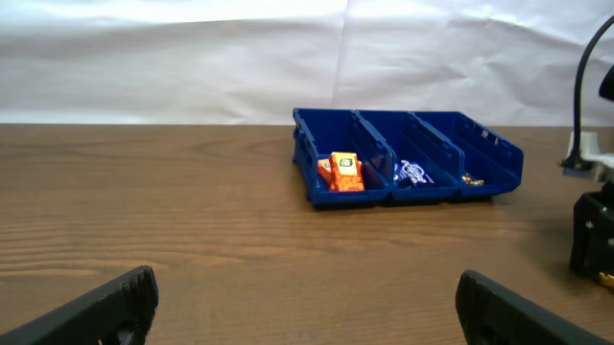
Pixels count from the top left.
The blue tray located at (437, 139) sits 40.4 cm from the gripper's fingertips.
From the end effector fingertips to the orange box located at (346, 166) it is 32.5 cm.
